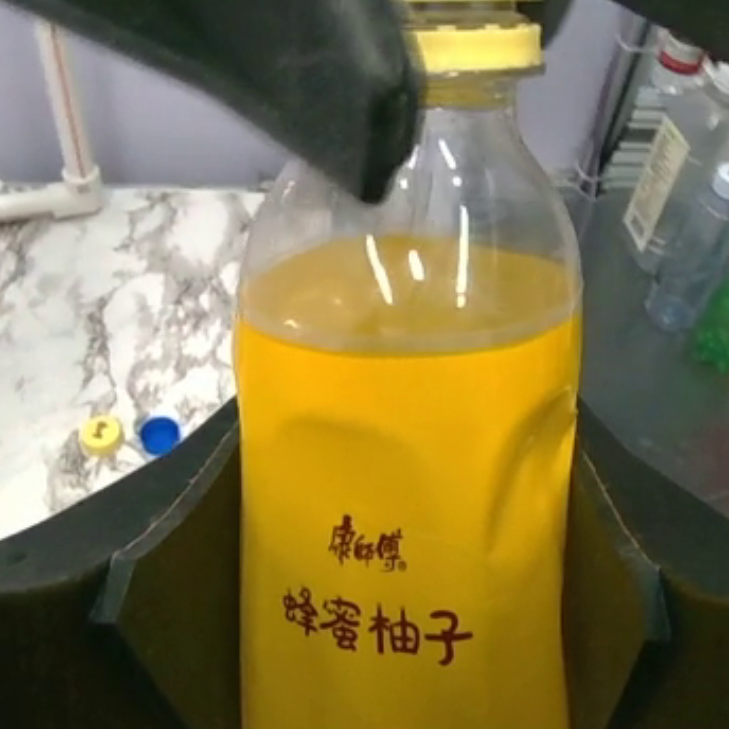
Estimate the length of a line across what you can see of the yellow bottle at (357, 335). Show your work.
Real size ≈ 4.2 cm
Edges: (238, 335), (579, 335)
Size in pixels = 579 - 238 = 341 px
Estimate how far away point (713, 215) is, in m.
0.746
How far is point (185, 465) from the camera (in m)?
0.100
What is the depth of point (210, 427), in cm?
11.3
